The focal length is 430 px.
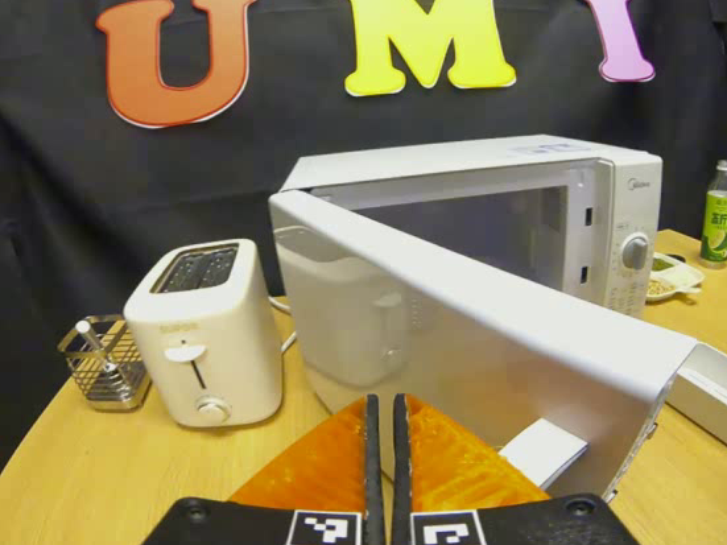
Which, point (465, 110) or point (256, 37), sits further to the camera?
point (465, 110)

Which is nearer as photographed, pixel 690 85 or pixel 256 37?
pixel 256 37

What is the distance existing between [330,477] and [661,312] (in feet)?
1.873

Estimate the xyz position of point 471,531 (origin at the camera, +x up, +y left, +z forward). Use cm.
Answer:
(-6.0, -2.0, 6.8)

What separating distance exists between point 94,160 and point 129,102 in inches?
5.17

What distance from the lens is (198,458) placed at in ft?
1.135

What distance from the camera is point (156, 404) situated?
42.1 cm

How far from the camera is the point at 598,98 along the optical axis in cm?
73.7

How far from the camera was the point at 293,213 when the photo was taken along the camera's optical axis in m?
0.287

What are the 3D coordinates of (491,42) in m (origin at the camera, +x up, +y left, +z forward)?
(0.515, -0.252, 0.695)

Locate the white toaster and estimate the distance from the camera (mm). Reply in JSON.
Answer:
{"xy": [206, 333], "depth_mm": 340}

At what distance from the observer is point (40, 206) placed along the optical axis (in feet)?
1.980

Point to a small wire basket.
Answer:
[103, 362]

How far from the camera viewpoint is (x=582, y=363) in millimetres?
107

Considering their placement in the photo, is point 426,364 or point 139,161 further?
point 139,161

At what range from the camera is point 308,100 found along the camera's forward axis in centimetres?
67.9

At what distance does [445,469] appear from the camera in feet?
0.326

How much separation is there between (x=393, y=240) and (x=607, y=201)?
0.299 m

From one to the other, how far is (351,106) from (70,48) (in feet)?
1.846
